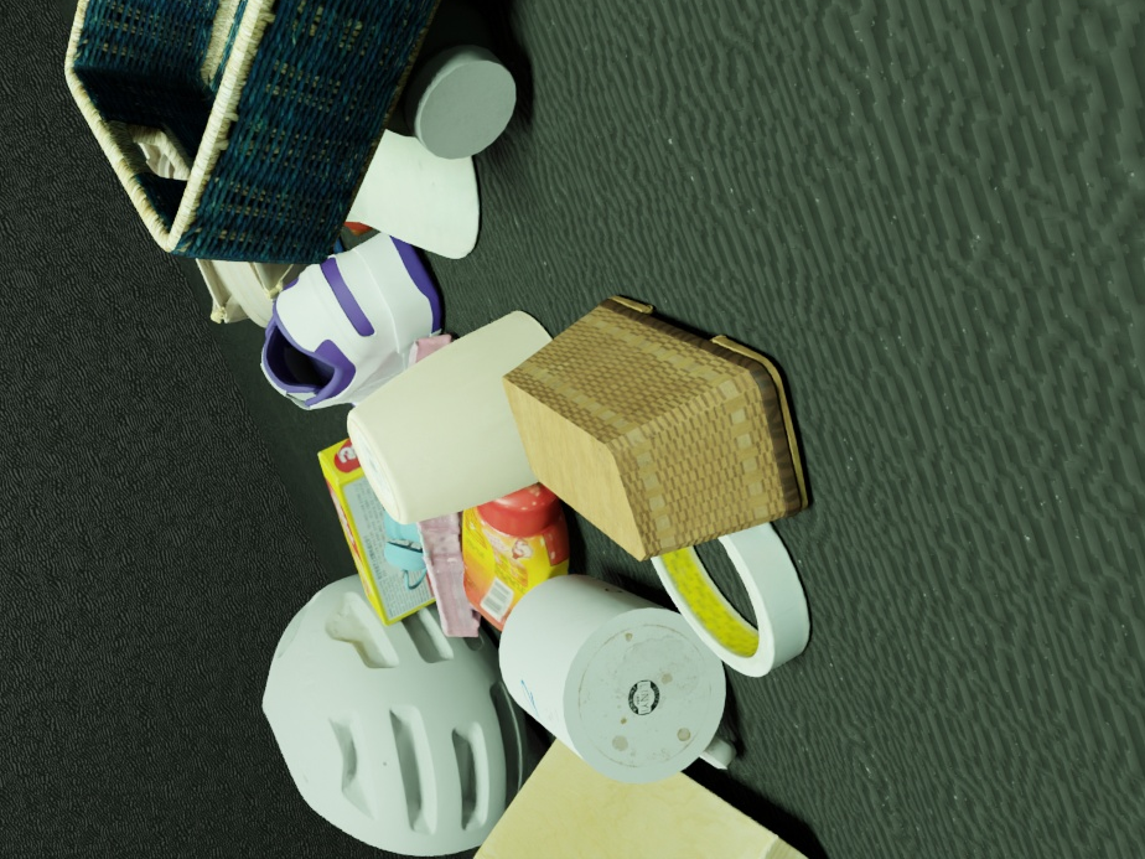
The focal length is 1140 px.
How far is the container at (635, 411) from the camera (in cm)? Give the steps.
Edges: (528, 459), (783, 381)
Actual size ≈ 9.9 cm
Size in pixels = √((783 - 528)² + (459 - 381)²) = 267 px
Depth = focal length · actual size / size in pixels = 1140 · 9.9 / 267 = 42.3 cm
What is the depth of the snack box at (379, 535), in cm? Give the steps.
Edges: (347, 440), (409, 616)
Actual size ≈ 15.5 cm
Size in pixels = √((409 - 347)² + (616 - 440)²) = 187 px
Depth = focal length · actual size / size in pixels = 1140 · 15.5 / 187 = 94.5 cm
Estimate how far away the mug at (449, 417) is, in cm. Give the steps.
Edges: (349, 437), (551, 336)
Actual size ≈ 11.7 cm
Size in pixels = √((551 - 349)² + (437 - 336)²) = 226 px
Depth = focal length · actual size / size in pixels = 1140 · 11.7 / 226 = 59.0 cm
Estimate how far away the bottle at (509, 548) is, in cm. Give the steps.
Edges: (500, 497), (500, 629)
Actual size ≈ 7.8 cm
Size in pixels = 629 - 497 = 132 px
Depth = focal length · actual size / size in pixels = 1140 · 7.8 / 132 = 67.4 cm
